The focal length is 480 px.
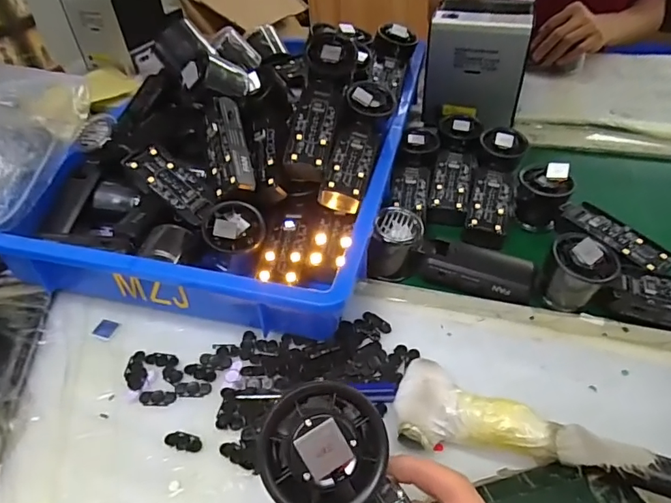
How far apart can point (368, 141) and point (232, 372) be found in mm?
271

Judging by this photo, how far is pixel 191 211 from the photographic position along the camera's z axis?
1.544 ft

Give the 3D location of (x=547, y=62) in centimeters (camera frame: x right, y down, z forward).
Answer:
(35.3, -31.5, 79.3)

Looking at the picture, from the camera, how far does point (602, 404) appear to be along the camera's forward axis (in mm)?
359

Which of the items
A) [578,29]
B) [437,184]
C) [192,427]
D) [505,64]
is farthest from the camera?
[578,29]

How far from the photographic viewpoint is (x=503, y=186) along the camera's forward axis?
0.541 metres

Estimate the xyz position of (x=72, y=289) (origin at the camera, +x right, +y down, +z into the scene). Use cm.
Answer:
(-26.5, 3.8, 47.8)

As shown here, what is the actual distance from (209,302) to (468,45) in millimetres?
463

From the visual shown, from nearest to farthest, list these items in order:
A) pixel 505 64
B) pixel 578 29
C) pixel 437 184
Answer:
pixel 437 184
pixel 505 64
pixel 578 29

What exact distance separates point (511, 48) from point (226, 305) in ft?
1.541

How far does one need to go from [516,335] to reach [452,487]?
0.210 meters

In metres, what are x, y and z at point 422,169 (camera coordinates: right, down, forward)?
(0.104, -0.098, 0.569)

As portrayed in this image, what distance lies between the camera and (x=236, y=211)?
459mm

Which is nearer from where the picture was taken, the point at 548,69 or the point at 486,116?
the point at 486,116

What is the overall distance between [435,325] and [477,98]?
0.374 meters

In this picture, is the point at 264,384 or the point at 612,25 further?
the point at 612,25

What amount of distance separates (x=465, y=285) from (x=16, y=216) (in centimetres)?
42.1

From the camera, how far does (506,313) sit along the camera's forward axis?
43.5 cm

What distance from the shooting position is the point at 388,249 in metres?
0.470

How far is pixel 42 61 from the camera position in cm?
88.4

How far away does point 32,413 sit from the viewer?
14.88 inches

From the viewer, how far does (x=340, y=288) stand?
0.370 meters

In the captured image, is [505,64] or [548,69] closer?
[505,64]
